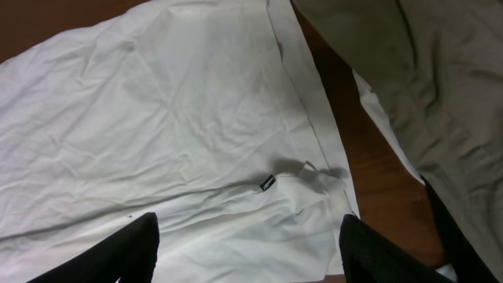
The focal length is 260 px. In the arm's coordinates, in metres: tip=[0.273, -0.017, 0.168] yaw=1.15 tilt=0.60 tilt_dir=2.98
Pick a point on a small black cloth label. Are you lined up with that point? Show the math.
Small black cloth label: at (266, 185)
Where the gripper would land if it went straight down: (279, 198)
Gap right in the image ≈ -0.014 m
Gap up in the image ≈ 0.014 m
Image right, in the arm's axes = (cos(yaw), sin(yaw)) = (cos(1.15), sin(1.15)) = (0.408, 0.913)
Image up, in the arm's axes = (-sin(yaw), cos(yaw)) = (-0.913, 0.408)
Move = gap right × image right + gap up × image up = -0.014 × (0.408, 0.913) + 0.014 × (-0.913, 0.408) = (-0.018, -0.007) m
Target = tip + move = (0.273, -0.017) + (-0.018, -0.007) = (0.255, -0.024) m
Distance to move = √((-0.018)² + (-0.007)²) = 0.019 m
Lined up (within 0.02 m)? 0.019 < 0.02, so yes
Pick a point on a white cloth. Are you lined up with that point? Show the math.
White cloth: at (152, 113)
Where the gripper would land if it went straight down: (279, 198)
Gap right in the image ≈ -0.151 m
Gap up in the image ≈ 0.097 m
Image right, in the arm's axes = (cos(yaw), sin(yaw)) = (cos(1.15), sin(1.15)) = (0.408, 0.913)
Image up, in the arm's axes = (-sin(yaw), cos(yaw)) = (-0.913, 0.408)
Move = gap right × image right + gap up × image up = -0.151 × (0.408, 0.913) + 0.097 × (-0.913, 0.408) = (-0.150, -0.098) m
Target = tip + move = (0.273, -0.017) + (-0.150, -0.098) = (0.123, -0.115) m
Distance to move = √((-0.150)² + (-0.098)²) = 0.179 m
Lined up (within 0.02 m)? 0.179 ≥ 0.02, so no
